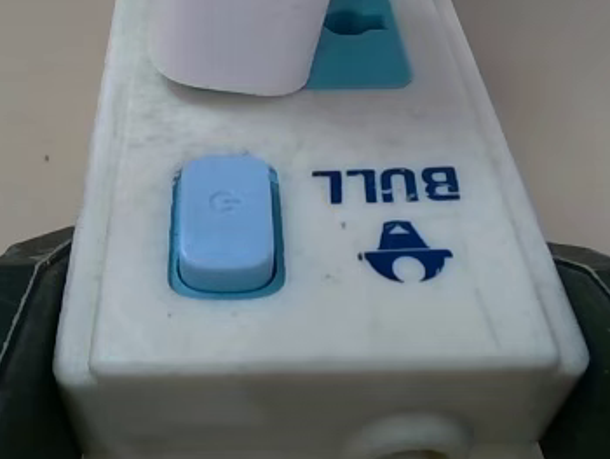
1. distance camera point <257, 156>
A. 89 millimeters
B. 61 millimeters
A. 89 millimeters
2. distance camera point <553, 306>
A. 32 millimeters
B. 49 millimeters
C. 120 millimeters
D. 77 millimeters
D. 77 millimeters
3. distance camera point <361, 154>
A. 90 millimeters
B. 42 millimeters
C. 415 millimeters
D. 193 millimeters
A. 90 millimeters
